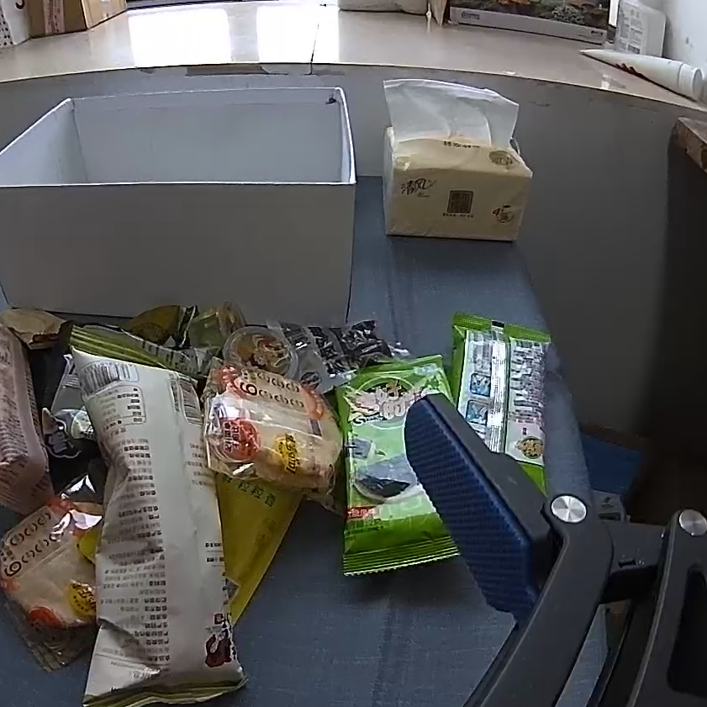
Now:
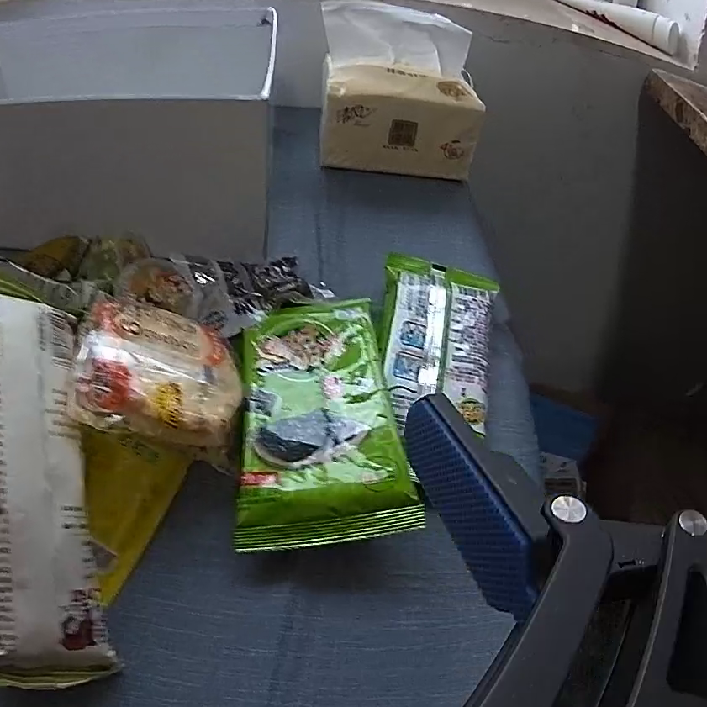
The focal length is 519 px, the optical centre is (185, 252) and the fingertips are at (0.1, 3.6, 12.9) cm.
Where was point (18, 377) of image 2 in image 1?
[162, 436]
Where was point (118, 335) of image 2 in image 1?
[239, 396]
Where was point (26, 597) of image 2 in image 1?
[178, 622]
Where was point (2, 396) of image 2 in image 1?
[150, 452]
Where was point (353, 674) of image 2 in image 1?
[443, 674]
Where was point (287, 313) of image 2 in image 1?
[371, 371]
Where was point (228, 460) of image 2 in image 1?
[333, 498]
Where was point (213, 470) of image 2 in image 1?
[321, 507]
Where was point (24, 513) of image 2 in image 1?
[177, 550]
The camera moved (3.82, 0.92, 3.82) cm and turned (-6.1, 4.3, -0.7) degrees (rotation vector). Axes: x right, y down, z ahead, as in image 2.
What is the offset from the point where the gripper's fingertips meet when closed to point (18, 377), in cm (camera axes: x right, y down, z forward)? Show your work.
Match in image 1: (162, 436)
Lens distortion: too large to triangulate
Depth by eye ≈ 19.6 cm
Right of the camera ≈ -6.7 cm
Down from the camera ≈ 5.0 cm
From the fingertips = (right, down, depth) - fingertips = (-6.7, 5.0, 19.6) - (0.1, 3.6, 12.9) = (-6.8, 1.4, 6.7) cm
Is that point where the fingertips would close? no
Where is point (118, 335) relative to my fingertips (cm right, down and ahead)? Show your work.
Match in image 1: (239, 396)
Lens distortion: small
Corrected for the turn = (239, 396) rotated by (6.1, -4.3, 0.7) degrees = (198, 338)
Parallax in x = 198 - 118 = 80 px
Pixels from centre = 198 - 185 = 13 px
Depth = (focal length * move right - pixels from centre * move ahead) / parallax = (519 * 3.82 - 13 * 3.82) / 80 = (1982.58 - 49.66) / 80 = 1932.92 / 80 = 24.2 cm
Right of the camera = (x - centre x) * depth / focal length = (118 - 185) * 24.2 / 519 = -3.1 cm
Down from the camera = (y - centre y) * depth / focal length = (335 - 252) * 24.2 / 519 = 3.9 cm
From the fingertips = (right, down, depth) - fingertips = (-3.1, 3.9, 24.2) - (0.1, 3.6, 12.9) = (-3.2, 0.3, 11.3) cm
Is that point where the fingertips would close? no
